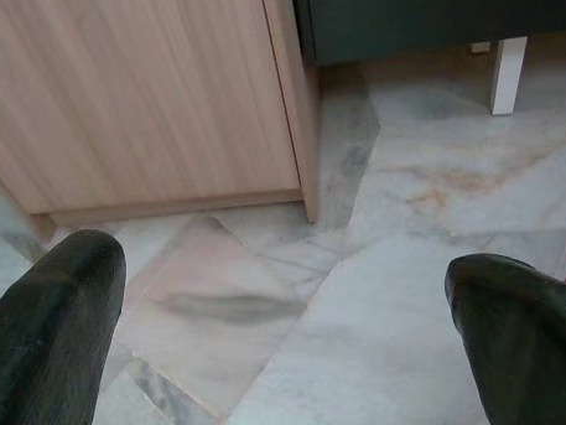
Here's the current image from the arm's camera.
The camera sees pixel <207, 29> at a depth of 660 millimetres.
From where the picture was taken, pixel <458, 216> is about 888 millimetres away.
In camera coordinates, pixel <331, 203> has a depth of 961 millimetres.
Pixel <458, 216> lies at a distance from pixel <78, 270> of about 876 millimetres.
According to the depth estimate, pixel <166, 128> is 784 millimetres from the camera.
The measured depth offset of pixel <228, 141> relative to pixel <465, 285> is 708 millimetres.
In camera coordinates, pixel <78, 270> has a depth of 78 millimetres.
